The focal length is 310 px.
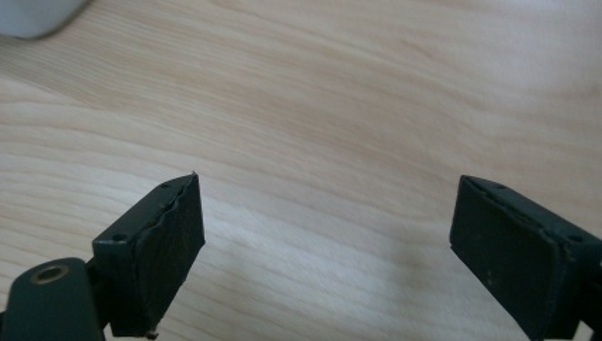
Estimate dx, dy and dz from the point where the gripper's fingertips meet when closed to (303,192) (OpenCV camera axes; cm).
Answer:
(-0.8, 0.1, 1.9)

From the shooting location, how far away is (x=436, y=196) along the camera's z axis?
0.131 m

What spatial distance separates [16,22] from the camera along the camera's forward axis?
164 millimetres

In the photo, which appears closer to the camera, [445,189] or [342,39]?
[445,189]

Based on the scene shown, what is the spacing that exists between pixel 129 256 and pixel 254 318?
64 millimetres

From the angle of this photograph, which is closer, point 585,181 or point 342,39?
point 585,181

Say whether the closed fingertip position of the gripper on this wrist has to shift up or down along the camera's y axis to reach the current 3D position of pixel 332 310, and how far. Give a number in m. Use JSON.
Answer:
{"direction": "down", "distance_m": 0.043}

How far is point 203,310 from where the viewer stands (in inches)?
4.41

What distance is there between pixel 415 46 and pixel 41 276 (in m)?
0.181

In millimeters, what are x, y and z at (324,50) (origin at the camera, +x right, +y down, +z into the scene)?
(13, -66, 167)

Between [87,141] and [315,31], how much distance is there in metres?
0.130

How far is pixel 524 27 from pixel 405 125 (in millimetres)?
103

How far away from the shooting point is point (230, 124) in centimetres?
14.7

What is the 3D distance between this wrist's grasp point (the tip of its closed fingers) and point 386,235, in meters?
0.033

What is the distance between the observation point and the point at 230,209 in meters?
0.129

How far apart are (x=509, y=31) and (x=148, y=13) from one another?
0.209m

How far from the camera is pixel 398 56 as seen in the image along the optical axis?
0.165 m

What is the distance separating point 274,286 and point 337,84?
0.101 m

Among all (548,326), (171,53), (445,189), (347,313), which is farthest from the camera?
(171,53)

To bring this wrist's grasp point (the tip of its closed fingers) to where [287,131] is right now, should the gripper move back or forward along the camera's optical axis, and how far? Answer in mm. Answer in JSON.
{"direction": "forward", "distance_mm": 33}

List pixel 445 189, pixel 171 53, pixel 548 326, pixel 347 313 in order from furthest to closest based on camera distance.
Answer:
pixel 171 53, pixel 445 189, pixel 347 313, pixel 548 326

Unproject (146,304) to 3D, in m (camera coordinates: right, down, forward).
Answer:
(-0.033, 0.029, 0.066)

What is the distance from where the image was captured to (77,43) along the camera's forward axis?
172mm

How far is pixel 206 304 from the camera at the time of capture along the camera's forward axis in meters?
0.113

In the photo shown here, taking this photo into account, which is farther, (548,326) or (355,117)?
(355,117)

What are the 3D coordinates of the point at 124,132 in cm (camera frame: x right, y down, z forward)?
(-8.3, -1.8, 14.6)

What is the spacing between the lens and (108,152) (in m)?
0.141
